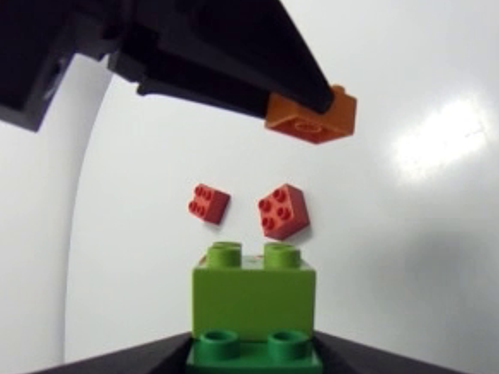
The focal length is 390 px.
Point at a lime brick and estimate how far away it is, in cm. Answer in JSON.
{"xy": [254, 290], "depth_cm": 9.5}
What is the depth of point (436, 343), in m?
0.20
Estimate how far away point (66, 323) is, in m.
0.67
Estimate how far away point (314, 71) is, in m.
0.15
